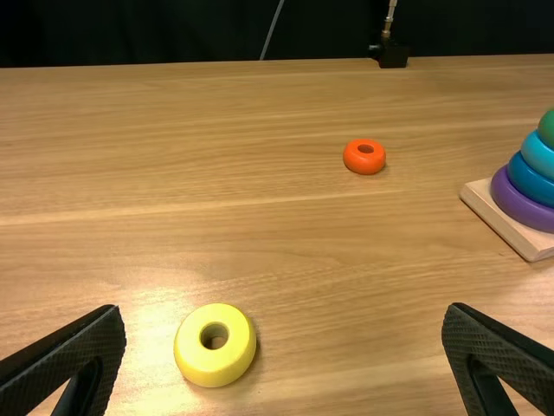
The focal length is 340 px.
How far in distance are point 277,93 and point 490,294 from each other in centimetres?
36.2

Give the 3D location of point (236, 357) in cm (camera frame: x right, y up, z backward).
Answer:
(-2.4, -8.4, -18.7)

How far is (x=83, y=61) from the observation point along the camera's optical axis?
65.4 cm

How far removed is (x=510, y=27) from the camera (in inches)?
28.32

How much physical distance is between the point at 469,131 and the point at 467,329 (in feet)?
1.355

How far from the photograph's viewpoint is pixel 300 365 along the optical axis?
0.671 feet

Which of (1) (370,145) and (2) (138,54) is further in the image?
(2) (138,54)

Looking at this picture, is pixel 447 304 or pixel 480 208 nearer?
pixel 447 304

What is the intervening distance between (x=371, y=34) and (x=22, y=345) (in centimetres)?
74.1

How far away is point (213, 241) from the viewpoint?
276 millimetres

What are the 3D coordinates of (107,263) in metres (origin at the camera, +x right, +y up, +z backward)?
(-0.131, -0.044, -0.256)

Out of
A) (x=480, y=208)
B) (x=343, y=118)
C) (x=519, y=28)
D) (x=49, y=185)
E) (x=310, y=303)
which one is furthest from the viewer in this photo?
(x=519, y=28)

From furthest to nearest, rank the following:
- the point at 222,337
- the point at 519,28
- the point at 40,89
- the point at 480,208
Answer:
the point at 519,28 → the point at 40,89 → the point at 480,208 → the point at 222,337

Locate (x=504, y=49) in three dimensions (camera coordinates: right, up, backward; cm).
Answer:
(50.3, 35.1, -75.1)

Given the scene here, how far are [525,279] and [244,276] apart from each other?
21.3cm

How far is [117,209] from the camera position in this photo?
0.985 ft

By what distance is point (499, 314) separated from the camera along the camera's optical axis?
0.233 meters

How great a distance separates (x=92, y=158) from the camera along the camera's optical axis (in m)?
0.355

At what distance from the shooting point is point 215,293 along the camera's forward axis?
0.240m

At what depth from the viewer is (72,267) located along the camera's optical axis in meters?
0.253

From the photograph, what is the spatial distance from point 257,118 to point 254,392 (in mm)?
320

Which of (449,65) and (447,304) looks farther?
(449,65)

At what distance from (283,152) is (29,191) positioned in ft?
0.819
